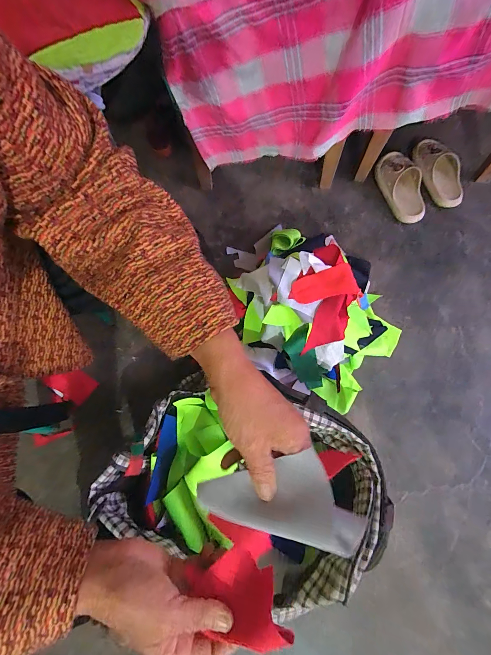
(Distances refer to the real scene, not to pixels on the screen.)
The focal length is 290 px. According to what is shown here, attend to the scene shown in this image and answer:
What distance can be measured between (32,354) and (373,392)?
668 mm

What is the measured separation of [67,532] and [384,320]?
72.9cm

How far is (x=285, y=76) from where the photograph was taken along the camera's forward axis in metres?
0.570

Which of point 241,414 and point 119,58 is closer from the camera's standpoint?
point 241,414

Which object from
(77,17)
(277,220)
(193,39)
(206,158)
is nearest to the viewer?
(77,17)

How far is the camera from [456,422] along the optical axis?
0.666m

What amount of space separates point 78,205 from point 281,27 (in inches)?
21.46

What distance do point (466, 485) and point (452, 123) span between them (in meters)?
0.926

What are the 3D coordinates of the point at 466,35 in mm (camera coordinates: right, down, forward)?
(334, -443, 446)

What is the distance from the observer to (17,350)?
0.346 meters

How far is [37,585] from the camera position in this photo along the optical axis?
223 mm

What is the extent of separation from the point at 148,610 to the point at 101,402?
561 millimetres

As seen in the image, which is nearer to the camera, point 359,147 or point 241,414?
point 241,414

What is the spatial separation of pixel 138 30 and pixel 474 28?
51.8 cm

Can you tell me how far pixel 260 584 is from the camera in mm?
252

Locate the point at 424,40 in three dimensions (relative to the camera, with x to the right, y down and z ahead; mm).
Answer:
(276, -442, 454)

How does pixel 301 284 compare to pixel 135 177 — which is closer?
pixel 135 177

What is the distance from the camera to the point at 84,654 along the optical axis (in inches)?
22.68

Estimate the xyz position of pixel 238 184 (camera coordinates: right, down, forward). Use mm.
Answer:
(-21, -435, 893)

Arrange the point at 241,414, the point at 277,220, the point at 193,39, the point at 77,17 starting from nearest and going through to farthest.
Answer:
the point at 241,414 < the point at 77,17 < the point at 193,39 < the point at 277,220

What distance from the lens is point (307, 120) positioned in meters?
0.616

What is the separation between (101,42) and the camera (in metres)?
0.469

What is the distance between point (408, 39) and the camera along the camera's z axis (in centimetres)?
45.2
